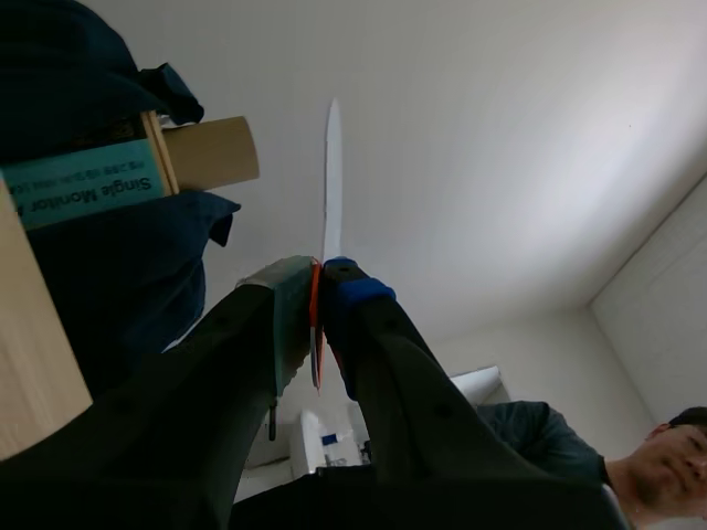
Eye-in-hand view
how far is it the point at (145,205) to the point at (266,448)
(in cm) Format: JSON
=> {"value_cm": 209.9}
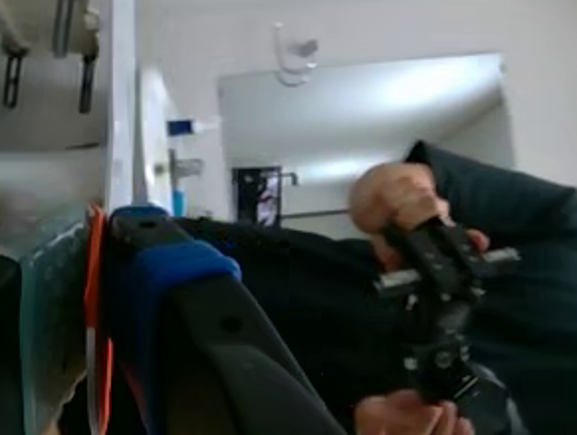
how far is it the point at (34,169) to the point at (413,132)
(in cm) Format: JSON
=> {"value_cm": 131.4}
